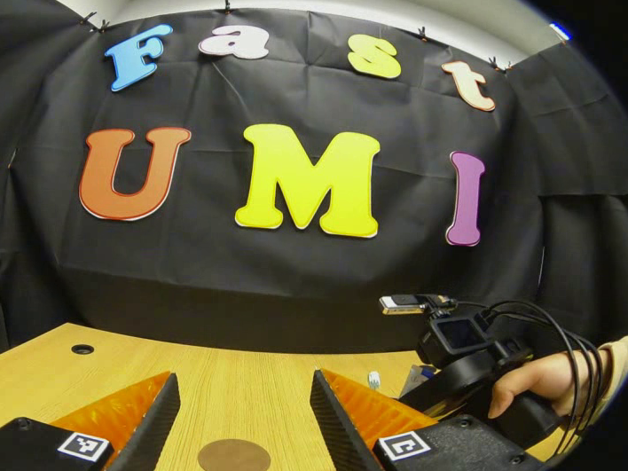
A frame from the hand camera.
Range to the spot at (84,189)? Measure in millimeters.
507 millimeters
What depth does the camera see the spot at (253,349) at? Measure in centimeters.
61.3 centimeters
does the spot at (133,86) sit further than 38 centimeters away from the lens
yes
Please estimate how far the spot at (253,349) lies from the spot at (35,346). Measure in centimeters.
50.8 centimeters
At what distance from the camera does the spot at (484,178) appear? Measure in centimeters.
78.8 centimeters
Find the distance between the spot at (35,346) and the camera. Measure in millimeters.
309 millimeters
